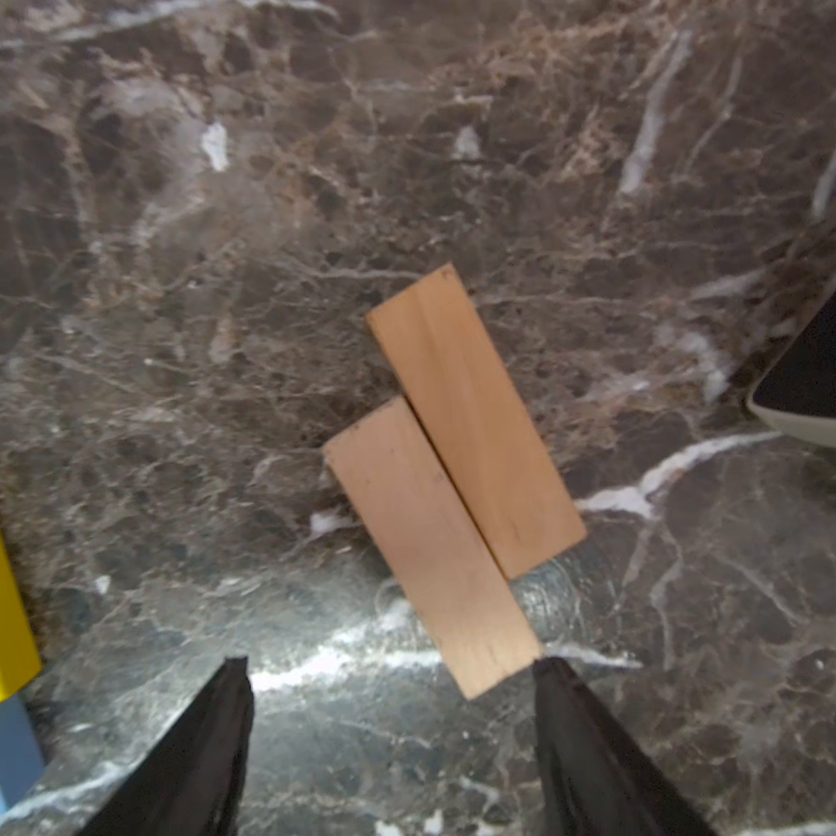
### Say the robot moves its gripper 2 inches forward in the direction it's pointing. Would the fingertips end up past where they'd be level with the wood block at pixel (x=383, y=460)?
Yes

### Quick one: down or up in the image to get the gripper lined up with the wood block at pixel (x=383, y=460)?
up

